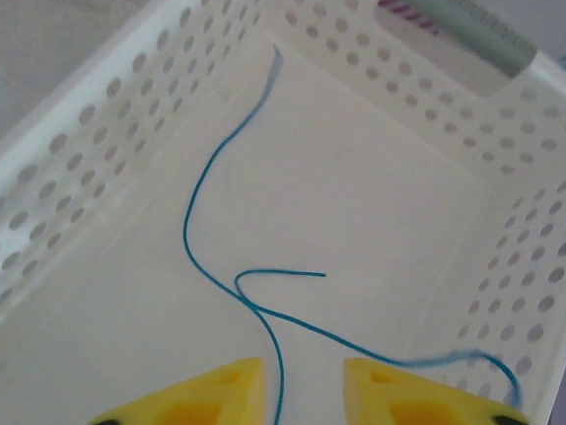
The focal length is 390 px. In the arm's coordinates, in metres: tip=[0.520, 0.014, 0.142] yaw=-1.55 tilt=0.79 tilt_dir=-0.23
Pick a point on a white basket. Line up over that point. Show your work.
White basket: pixel (452, 208)
Spot straight below the gripper: (248, 366)
Error right in the picture ≈ 0.125 m
Error up in the picture ≈ 0.094 m
Picture right, in the arm's axes = (cos(yaw), sin(yaw)) = (cos(-1.55), sin(-1.55)) = (0.021, -1.000)
Picture up, in the arm's axes = (-sin(yaw), cos(yaw)) = (1.000, 0.021)
Move = error right × picture right + error up × picture up = 0.125 × (0.021, -1.000) + 0.094 × (1.000, 0.021) = (0.097, -0.123) m
Target = tip + move = (0.520, 0.014) + (0.097, -0.123) = (0.617, -0.109) m
Distance to move = √(0.097² + (-0.123)²) = 0.157 m
Already lined up (within 0.02 m)? 0.157 ≥ 0.02, so no
